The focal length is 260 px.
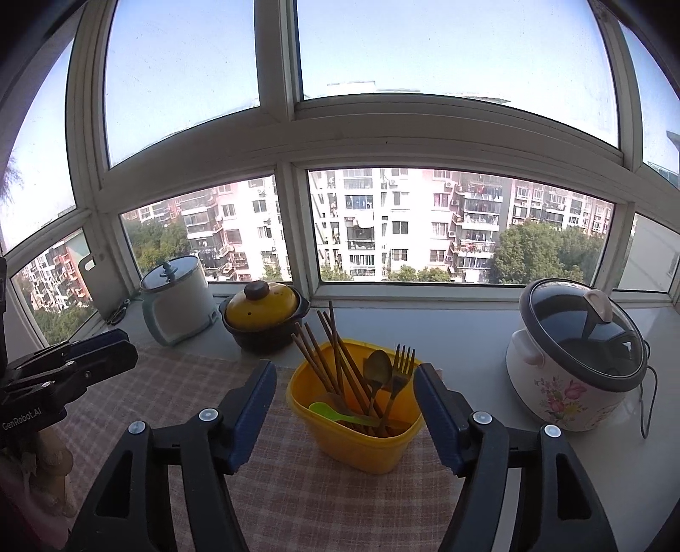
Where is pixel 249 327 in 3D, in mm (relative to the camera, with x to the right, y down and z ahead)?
(-167, 57, 447)

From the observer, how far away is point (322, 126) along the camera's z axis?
397mm

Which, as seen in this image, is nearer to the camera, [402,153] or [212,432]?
[212,432]

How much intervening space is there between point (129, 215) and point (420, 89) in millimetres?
905

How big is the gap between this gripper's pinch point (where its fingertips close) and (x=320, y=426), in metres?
0.131

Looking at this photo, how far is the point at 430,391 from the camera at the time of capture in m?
0.091

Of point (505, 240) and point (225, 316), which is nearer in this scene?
point (225, 316)

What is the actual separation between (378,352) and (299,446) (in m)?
0.185

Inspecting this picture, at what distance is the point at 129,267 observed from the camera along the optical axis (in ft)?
2.289

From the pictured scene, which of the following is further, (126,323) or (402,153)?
(126,323)

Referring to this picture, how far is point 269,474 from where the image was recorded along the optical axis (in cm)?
28.7

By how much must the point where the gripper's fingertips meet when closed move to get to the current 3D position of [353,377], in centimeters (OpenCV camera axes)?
(1.2, 6.4, 18.0)

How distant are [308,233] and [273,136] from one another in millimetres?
227

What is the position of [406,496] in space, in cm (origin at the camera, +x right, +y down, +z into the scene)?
(8.1, 25.3, 25.0)

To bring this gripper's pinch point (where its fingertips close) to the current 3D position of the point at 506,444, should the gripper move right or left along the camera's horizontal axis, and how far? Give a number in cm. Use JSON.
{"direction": "right", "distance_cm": 4.7}

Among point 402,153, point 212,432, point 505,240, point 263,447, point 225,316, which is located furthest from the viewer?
point 505,240

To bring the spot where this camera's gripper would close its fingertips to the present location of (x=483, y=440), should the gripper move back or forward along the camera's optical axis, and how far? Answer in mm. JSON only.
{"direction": "back", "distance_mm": 69}

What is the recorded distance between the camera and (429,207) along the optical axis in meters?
0.521

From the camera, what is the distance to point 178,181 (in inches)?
19.30

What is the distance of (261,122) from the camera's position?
407 millimetres

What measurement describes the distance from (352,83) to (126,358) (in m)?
0.562

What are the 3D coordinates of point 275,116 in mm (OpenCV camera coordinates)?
(-127, -339, 400)

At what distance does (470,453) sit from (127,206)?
908mm

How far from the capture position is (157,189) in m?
0.506

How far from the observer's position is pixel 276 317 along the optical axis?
46.1 centimetres

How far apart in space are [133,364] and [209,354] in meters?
0.413

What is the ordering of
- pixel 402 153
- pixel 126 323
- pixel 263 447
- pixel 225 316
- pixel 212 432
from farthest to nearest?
pixel 126 323 > pixel 225 316 > pixel 402 153 > pixel 263 447 > pixel 212 432
